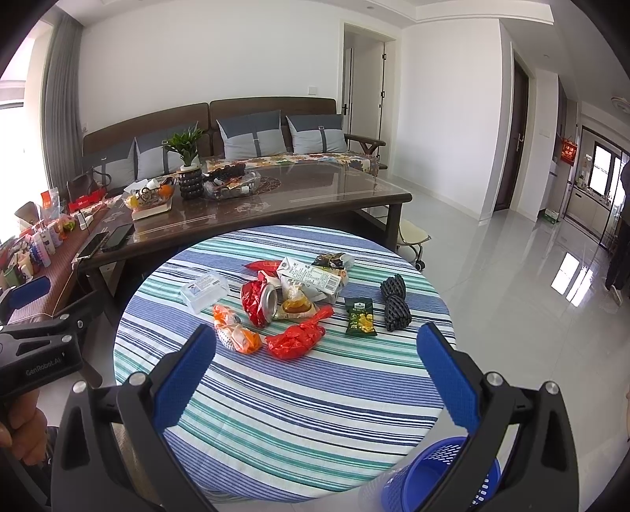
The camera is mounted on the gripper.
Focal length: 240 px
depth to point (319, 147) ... 208.9 centimeters.
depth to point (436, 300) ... 46.7 centimeters.
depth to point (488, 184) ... 190.4 centimeters.
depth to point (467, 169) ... 206.0 centimeters.
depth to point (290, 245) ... 63.6 centimeters.
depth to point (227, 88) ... 173.9 centimeters.
